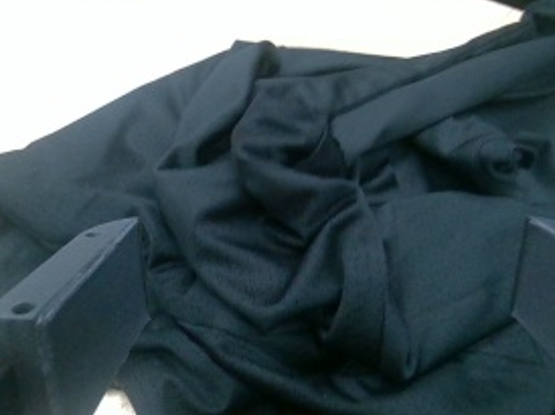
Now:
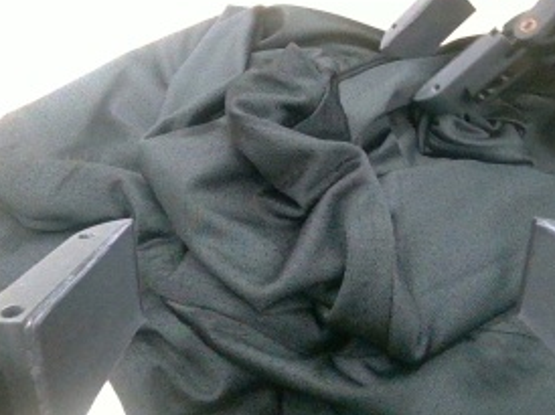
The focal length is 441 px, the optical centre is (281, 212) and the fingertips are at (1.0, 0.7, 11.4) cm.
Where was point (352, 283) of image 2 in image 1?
[348, 308]
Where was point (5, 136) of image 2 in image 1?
[29, 164]
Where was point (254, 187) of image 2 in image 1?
[258, 217]
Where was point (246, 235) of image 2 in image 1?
[250, 261]
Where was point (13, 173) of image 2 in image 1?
[37, 199]
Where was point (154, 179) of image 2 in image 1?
[167, 207]
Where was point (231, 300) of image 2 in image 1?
[237, 321]
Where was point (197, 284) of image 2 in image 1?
[206, 306]
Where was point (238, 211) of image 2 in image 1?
[243, 239]
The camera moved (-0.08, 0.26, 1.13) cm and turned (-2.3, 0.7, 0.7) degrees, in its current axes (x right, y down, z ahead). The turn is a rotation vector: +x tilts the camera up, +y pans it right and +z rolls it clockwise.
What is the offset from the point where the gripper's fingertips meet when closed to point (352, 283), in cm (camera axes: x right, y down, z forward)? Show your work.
Match in image 1: (348, 308)
Lens distortion: small
With the camera's turn undone = (348, 308) rotated by (2.3, -0.7, -0.7) degrees = (343, 289)
Shift in x = 343 − 352 = -9 px, too small to triangulate
Depth ≈ 11.1 cm
Right of the camera = (x − centre x) × depth / focal length = (352 − 281) × 11.1 / 441 = 1.8 cm
Down from the camera = (y − centre y) × depth / focal length = (283 − 212) × 11.1 / 441 = 1.8 cm
Offset = (right, down, depth) − fingertips = (1.8, 1.8, 11.1) − (1.0, 0.7, 11.4) = (0.8, 1.1, -0.3) cm
Would closing now pinch that exact spot? yes
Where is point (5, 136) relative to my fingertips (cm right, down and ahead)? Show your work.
Match in image 1: (29, 164)
Lens distortion: small
With the camera's turn undone = (29, 164) rotated by (2.3, -0.7, -0.7) degrees = (20, 149)
Shift in x = 20 − 5 = 15 px
Pixels from centre = 20 − 281 = -261 px
Depth = (focal length × move right − pixels from centre × move ahead) / shift = (441 × (-0.08) − (-261) × 1.13) / 15 = (-35.28 − (-294.93)) / 15 = 259.65 / 15 = 17.3 cm
Right of the camera ≈ -11.0 cm
Down from the camera ≈ -3.0 cm
Offset = (right, down, depth) − fingertips = (-11.0, -3.0, 17.3) − (1.0, 0.7, 11.4) = (-12.0, -3.7, 5.9) cm
Would closing now pinch that exact spot? no
